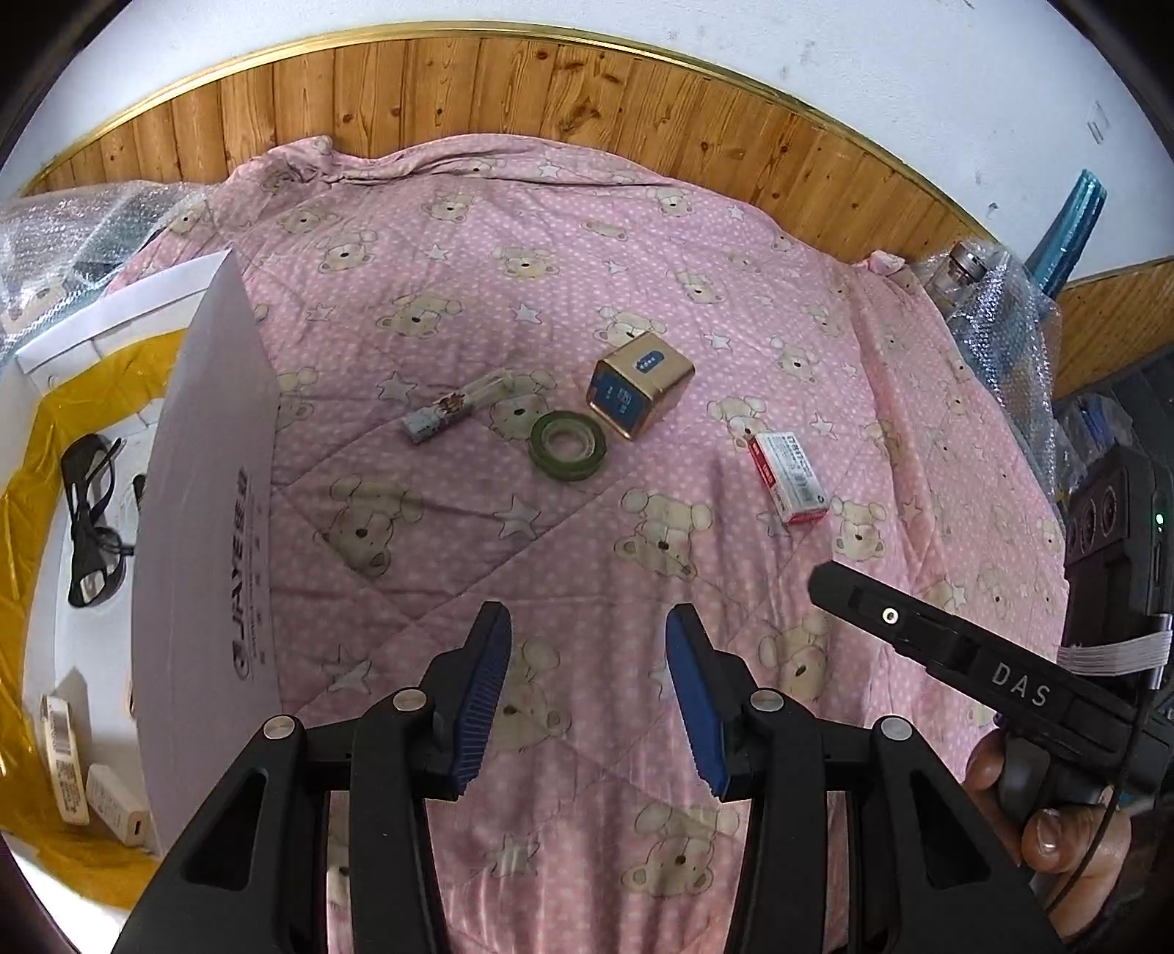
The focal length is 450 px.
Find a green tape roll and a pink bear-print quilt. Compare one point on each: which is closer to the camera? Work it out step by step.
Green tape roll: pixel (566, 443), depth ~ 29.0 cm
Pink bear-print quilt: pixel (513, 308), depth ~ 34.7 cm
Depths: 29.0 < 34.7
Closer: green tape roll
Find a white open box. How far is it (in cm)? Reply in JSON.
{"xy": [205, 528], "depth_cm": 13.6}
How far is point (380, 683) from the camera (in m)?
0.194
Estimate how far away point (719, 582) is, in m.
0.263
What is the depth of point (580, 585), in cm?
24.4
